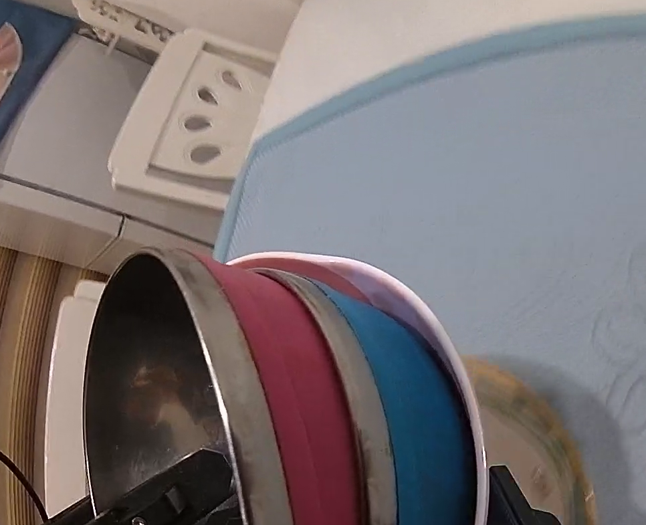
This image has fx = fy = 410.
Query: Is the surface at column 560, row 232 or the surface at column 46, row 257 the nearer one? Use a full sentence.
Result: The nearer to the camera, of the surface at column 560, row 232 and the surface at column 46, row 257, is the surface at column 560, row 232.
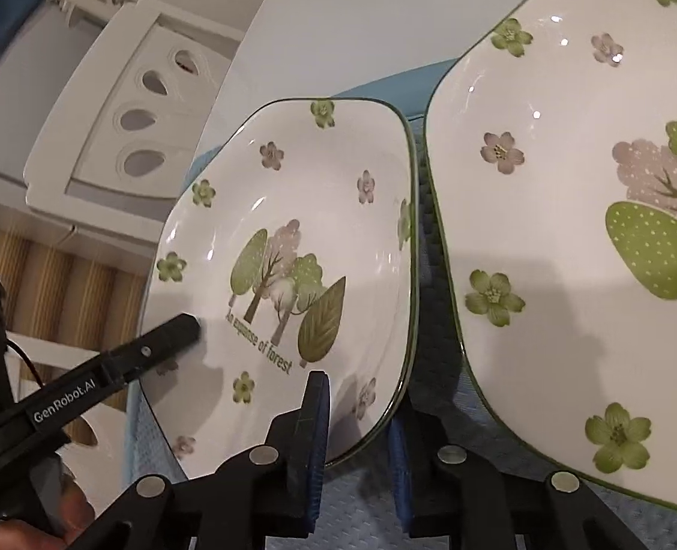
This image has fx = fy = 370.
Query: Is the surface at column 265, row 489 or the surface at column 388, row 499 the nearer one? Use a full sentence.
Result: The nearer to the camera, of the surface at column 265, row 489 and the surface at column 388, row 499, is the surface at column 265, row 489.
